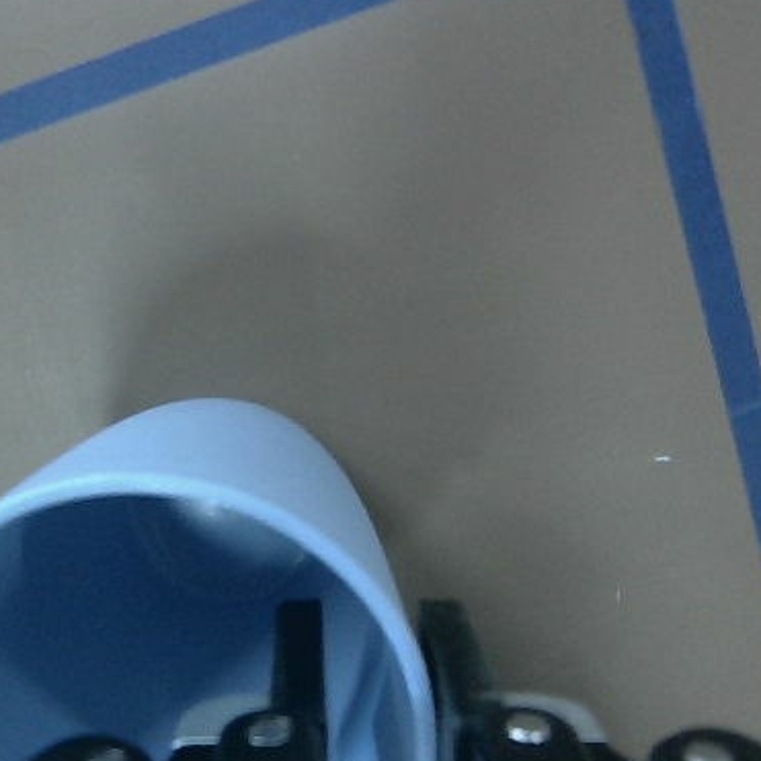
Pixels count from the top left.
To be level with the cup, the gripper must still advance 2.2 inches.
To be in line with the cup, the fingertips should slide 1.9 inches to the left.
